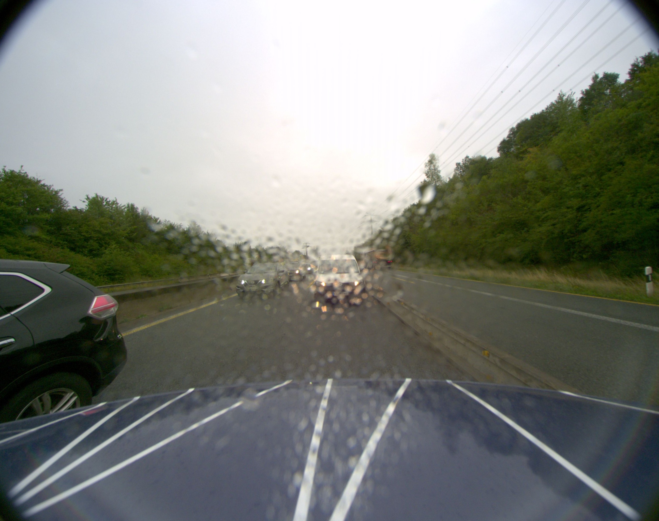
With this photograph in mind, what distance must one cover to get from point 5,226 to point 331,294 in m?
37.2

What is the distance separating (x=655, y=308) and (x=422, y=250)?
25336mm

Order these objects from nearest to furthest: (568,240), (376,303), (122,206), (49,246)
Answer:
(376,303), (568,240), (49,246), (122,206)

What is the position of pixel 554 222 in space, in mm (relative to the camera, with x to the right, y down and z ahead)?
(12167, -2171, 12579)

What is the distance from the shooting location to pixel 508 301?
318 inches

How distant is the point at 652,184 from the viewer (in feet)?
31.2

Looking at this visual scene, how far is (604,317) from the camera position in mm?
5844

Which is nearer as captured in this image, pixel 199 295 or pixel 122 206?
pixel 199 295

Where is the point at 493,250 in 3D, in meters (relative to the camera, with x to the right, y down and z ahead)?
(11.46, -0.89, 16.26)

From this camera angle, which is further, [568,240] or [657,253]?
[568,240]

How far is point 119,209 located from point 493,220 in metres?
50.9

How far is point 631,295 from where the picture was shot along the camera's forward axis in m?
7.46

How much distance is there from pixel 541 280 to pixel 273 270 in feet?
42.6

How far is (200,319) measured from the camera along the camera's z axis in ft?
23.5

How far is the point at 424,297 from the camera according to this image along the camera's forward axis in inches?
381

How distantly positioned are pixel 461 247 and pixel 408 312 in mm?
19394

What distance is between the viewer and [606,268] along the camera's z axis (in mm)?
10754

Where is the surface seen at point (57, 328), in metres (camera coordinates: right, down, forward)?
(-2.41, 0.57, 2.04)

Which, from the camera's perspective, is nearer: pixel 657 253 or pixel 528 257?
pixel 657 253

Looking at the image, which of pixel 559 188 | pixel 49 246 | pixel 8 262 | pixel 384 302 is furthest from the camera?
pixel 49 246

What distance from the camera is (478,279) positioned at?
579 inches

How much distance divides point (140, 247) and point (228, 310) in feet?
142

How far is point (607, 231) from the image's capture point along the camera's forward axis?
398 inches
